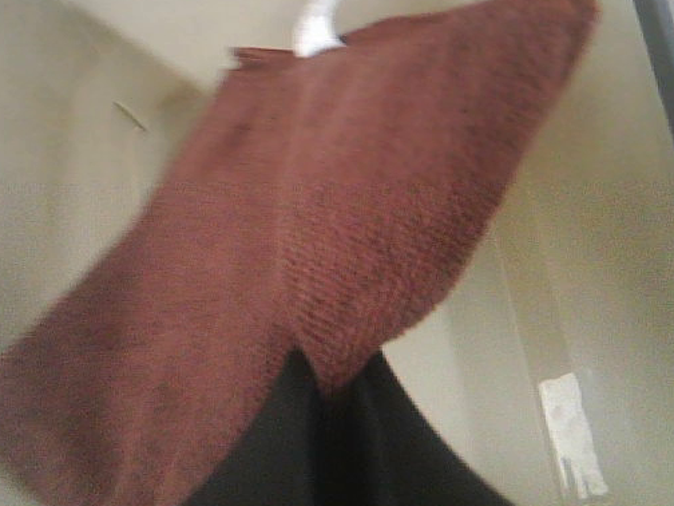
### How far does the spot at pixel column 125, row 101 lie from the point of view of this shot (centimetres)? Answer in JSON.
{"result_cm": 40.6}

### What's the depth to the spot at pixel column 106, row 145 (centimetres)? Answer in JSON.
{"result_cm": 38.7}

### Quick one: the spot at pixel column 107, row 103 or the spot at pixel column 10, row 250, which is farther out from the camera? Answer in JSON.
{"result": "spot at pixel column 107, row 103"}

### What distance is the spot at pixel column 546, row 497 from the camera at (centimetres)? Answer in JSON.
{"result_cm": 38.8}

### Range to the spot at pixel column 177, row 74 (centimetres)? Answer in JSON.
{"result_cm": 39.4}

